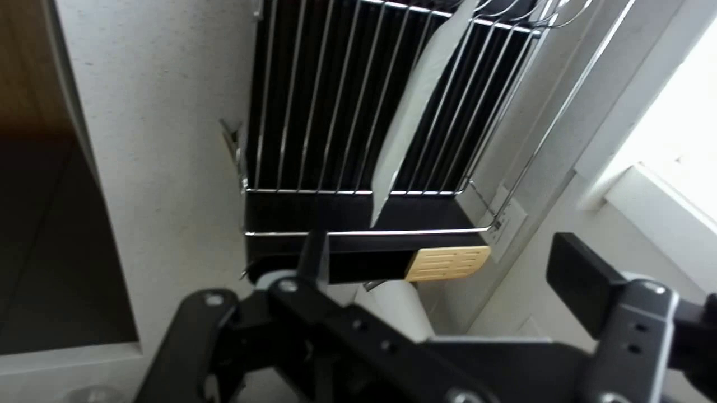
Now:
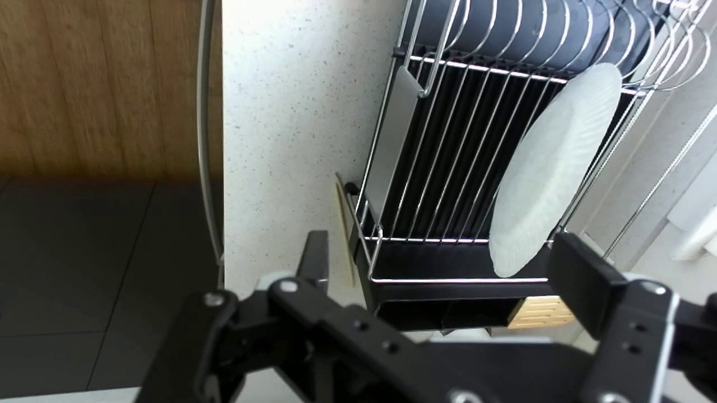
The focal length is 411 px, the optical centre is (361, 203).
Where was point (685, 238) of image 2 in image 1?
[586, 187]
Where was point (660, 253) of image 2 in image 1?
[566, 204]
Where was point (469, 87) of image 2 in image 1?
[339, 18]
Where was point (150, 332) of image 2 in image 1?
[62, 295]
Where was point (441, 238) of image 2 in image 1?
[334, 190]
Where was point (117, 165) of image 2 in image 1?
[32, 117]
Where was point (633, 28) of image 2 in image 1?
out of view
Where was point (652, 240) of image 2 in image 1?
[560, 191]
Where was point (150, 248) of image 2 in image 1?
[67, 207]
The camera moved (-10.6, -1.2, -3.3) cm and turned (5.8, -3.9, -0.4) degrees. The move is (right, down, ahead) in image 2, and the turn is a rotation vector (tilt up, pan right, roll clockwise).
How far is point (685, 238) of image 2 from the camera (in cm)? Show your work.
Same point in image 1: (586, 187)
Lens distortion: small
Without the rotation = (586, 187) rotated by (-5.8, 3.9, 0.4) degrees = (624, 231)
Parallax in x = 624 - 685 = -61 px
Pixels from centre = 624 - 361 = 263 px
Depth = (focal length * move right - pixels from centre * move ahead) / parallax = (411 * (-10.6) - 263 * (-3.3)) / (-61) = (-4356.6 - (-867.9)) / (-61) = -3488.7 / (-61) = 57.2 cm
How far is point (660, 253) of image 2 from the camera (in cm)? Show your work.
Same point in image 1: (566, 204)
Lens distortion: small
Without the rotation = (566, 204) rotated by (-5.8, 3.9, 0.4) degrees = (603, 248)
Parallax in x = 603 - 660 = -57 px
Pixels from centre = 603 - 361 = 242 px
Depth = (focal length * move right - pixels from centre * move ahead) / parallax = (411 * (-10.6) - 242 * (-3.3)) / (-57) = (-4356.6 - (-798.6)) / (-57) = -3558 / (-57) = 62.4 cm
